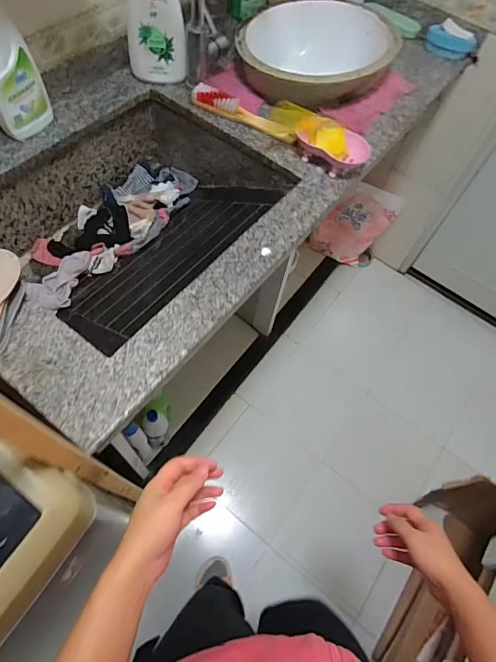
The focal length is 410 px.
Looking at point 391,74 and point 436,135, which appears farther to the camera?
point 436,135

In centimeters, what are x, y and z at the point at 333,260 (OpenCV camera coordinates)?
(34.5, -28.2, 163.5)

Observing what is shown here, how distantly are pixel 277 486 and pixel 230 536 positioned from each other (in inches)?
7.96

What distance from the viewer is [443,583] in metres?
0.46

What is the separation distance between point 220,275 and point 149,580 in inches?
16.74

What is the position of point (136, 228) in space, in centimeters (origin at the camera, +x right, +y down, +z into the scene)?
(-23.5, -21.8, 86.3)

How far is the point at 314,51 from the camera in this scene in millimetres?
1021

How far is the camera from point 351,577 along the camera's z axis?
1.18 m

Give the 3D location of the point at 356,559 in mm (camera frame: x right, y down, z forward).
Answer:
(318, 668, 1192)

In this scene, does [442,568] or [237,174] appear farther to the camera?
[237,174]

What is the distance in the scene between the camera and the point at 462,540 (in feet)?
3.91

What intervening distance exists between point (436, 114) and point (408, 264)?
585mm

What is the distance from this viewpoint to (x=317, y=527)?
1225 millimetres

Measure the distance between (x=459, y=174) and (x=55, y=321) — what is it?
4.230ft

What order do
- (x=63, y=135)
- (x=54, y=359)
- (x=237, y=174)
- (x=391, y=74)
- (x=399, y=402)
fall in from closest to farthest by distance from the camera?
(x=54, y=359)
(x=63, y=135)
(x=237, y=174)
(x=391, y=74)
(x=399, y=402)

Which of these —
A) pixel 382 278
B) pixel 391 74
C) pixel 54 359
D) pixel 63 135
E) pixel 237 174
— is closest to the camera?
pixel 54 359

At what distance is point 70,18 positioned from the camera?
0.75 meters

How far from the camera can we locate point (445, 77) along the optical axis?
3.245 ft

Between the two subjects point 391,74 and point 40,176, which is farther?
point 391,74

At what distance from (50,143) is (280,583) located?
4.052 ft

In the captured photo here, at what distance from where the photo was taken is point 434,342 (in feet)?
5.17

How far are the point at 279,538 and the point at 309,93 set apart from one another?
1.17m

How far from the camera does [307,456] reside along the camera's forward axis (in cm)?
130.6
